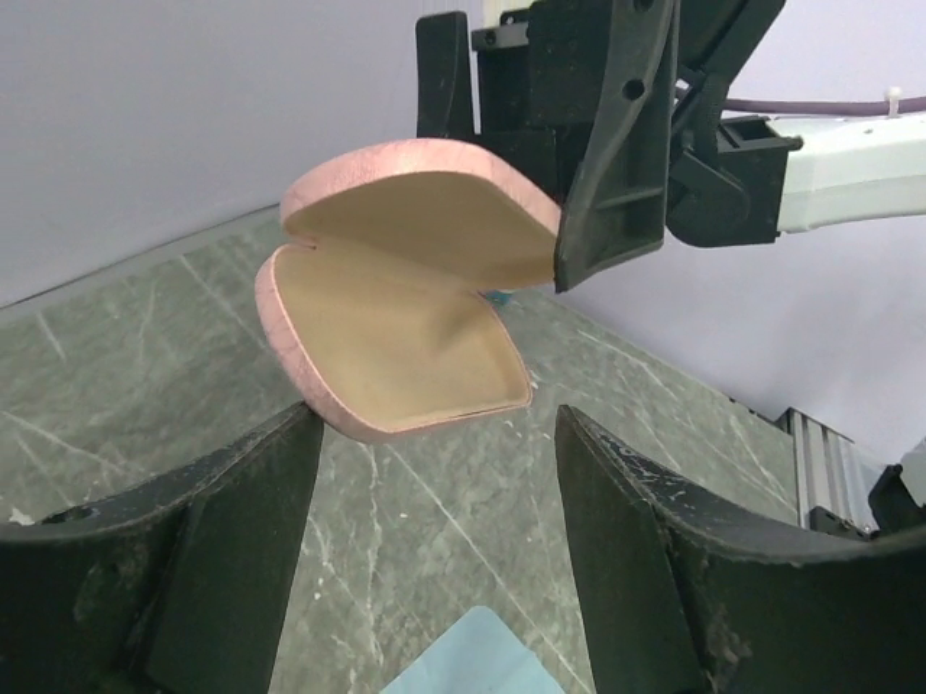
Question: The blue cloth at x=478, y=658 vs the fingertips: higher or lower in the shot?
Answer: Lower.

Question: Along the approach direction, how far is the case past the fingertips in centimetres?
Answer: 4.1 centimeters.

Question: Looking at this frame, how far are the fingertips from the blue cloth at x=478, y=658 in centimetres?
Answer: 30.2 centimeters.

